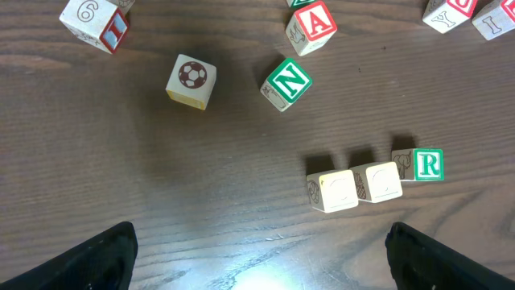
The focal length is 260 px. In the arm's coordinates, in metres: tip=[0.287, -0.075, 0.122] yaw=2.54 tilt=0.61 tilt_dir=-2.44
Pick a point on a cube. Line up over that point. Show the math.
Cube: at (311, 27)
Going straight down, the gripper lands at: (229, 204)
Error right in the picture ≈ 0.062 m
Error up in the picture ≈ 0.148 m
Picture right, in the arm's axes = (cos(yaw), sin(yaw)) = (cos(2.54), sin(2.54)) = (-0.824, 0.566)
Picture up, in the arm's axes = (-sin(yaw), cos(yaw)) = (-0.566, -0.824)
Move = error right × picture right + error up × picture up = 0.062 × (-0.824, 0.566) + 0.148 × (-0.566, -0.824) = (-0.135, -0.087) m
Target = tip + move = (0.287, -0.075) + (-0.135, -0.087) = (0.152, -0.162) m
Distance to move = √((-0.135)² + (-0.087)²) = 0.161 m
Lined up before the move (within 0.02 m)? 0.161 ≥ 0.02, so no
